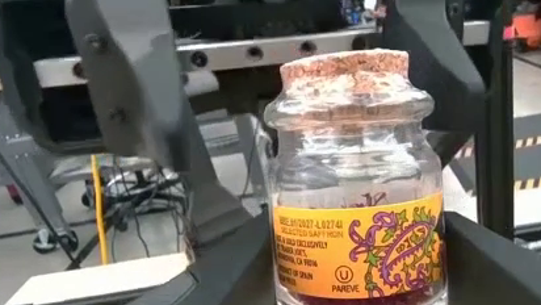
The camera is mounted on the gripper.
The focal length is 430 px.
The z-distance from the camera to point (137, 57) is 0.121 metres.
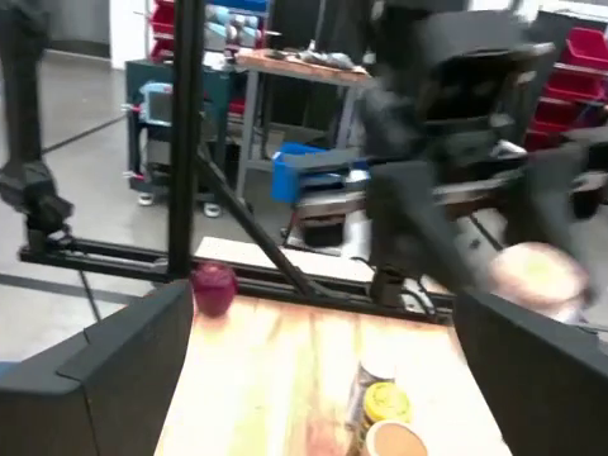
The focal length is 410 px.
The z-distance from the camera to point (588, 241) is 3.305 metres.
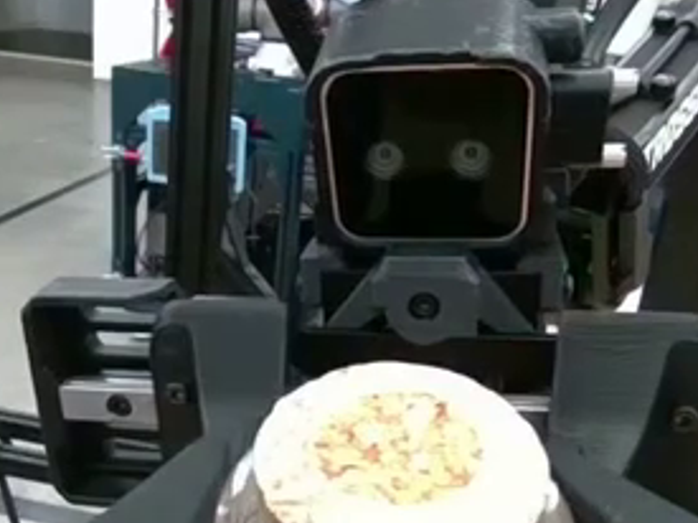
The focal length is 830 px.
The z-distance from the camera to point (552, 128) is 0.175 metres.
